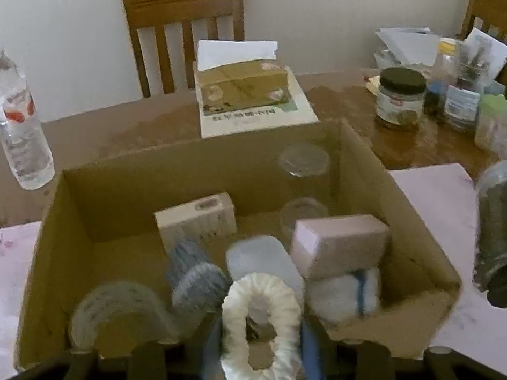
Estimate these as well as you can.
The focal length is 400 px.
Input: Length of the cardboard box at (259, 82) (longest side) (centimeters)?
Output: 12.8
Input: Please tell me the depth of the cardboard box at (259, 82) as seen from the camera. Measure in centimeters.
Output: 55.3
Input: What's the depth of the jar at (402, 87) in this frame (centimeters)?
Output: 51.6
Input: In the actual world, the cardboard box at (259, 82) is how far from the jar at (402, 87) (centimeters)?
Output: 20.5
